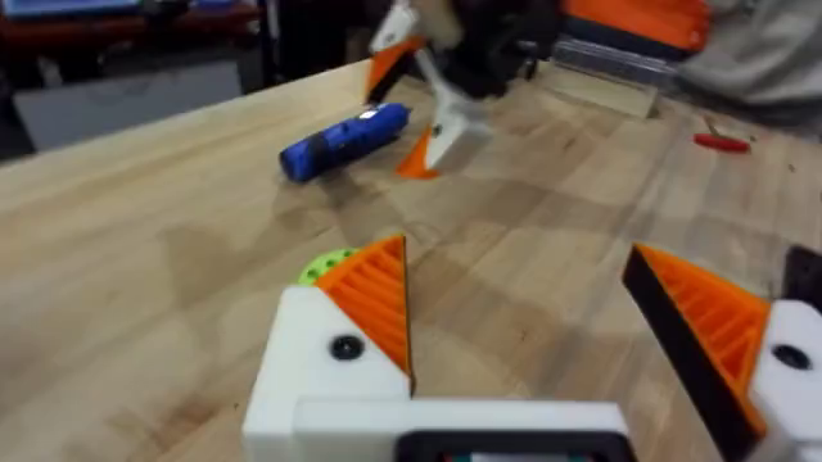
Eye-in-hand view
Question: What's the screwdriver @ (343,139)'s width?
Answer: 4.6cm

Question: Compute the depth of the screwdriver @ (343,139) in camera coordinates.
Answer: 53.9cm

